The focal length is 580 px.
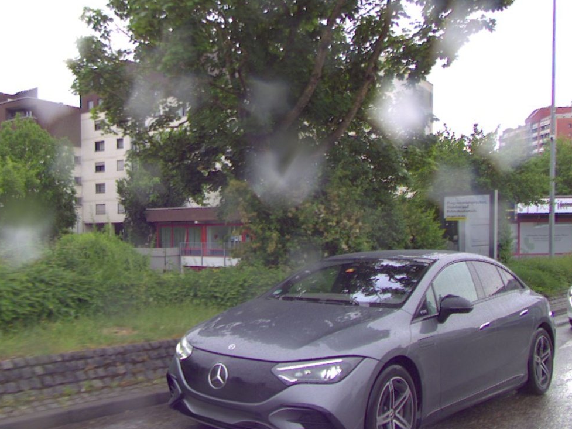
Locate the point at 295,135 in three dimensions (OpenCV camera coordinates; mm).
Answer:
(167, -1589, 12612)

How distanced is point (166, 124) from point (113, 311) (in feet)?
22.6

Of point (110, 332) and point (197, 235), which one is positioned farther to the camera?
point (197, 235)

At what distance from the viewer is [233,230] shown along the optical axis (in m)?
10.4

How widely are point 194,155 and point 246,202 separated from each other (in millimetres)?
5536

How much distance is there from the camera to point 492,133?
60.0ft

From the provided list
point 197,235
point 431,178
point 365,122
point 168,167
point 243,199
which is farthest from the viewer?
point 197,235

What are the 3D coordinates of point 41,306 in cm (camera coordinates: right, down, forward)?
(-327, 119, 734)

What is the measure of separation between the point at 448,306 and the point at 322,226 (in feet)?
18.9

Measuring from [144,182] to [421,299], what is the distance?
150 feet

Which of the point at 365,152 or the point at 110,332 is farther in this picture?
the point at 365,152

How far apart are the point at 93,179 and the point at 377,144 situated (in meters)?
67.5

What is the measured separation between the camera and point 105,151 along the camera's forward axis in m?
73.9

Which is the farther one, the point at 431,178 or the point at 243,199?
the point at 431,178

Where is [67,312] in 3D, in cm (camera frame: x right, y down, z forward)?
(-307, 133, 776)

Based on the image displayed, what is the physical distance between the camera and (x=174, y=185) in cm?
1488

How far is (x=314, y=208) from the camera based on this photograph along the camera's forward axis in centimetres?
1086

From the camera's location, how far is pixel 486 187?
53.1 feet

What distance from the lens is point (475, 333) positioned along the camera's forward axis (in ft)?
17.5

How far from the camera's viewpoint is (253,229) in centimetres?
1050

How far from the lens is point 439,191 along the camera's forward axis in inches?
738

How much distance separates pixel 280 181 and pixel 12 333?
6533 millimetres

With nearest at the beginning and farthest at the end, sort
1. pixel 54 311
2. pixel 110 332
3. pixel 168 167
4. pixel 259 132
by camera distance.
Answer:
pixel 110 332, pixel 54 311, pixel 259 132, pixel 168 167
